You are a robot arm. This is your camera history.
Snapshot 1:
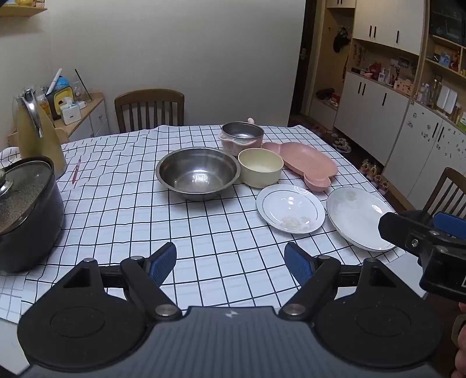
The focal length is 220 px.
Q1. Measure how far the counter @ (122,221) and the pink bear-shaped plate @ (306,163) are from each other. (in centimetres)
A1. 52.0 centimetres.

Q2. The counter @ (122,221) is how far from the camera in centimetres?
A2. 40.1 centimetres.

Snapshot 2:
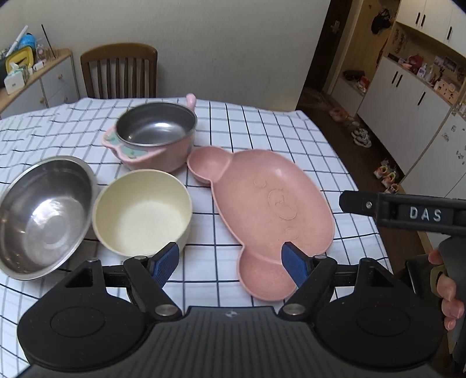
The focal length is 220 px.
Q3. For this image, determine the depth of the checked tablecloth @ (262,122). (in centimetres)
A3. 45.9 centimetres.

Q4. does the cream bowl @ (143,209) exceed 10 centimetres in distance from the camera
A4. Yes.

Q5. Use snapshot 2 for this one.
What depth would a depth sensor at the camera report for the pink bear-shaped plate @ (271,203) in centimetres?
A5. 31.6 centimetres.

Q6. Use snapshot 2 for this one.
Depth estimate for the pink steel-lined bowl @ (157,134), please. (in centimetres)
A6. 32.9 centimetres.

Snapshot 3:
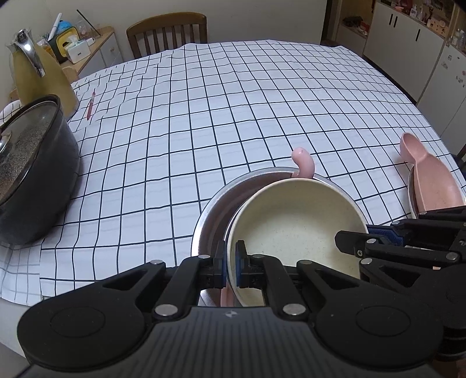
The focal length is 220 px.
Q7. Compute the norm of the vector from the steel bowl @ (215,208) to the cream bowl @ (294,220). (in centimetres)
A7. 7.9 centimetres.

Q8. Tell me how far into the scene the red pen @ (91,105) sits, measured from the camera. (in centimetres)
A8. 42.2 centimetres.

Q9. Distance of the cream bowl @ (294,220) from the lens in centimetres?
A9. 18.3 centimetres.

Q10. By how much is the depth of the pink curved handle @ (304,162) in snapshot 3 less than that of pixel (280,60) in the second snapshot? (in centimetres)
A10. 75.9 centimetres.

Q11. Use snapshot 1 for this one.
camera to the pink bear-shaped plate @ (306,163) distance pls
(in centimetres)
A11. 62.6 centimetres.

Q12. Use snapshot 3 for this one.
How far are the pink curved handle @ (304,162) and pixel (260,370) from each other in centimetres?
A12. 18.1 centimetres.

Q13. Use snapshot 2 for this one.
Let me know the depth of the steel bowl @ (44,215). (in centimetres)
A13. 23.5 centimetres.

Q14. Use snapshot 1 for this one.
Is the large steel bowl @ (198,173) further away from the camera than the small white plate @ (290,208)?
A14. Yes.

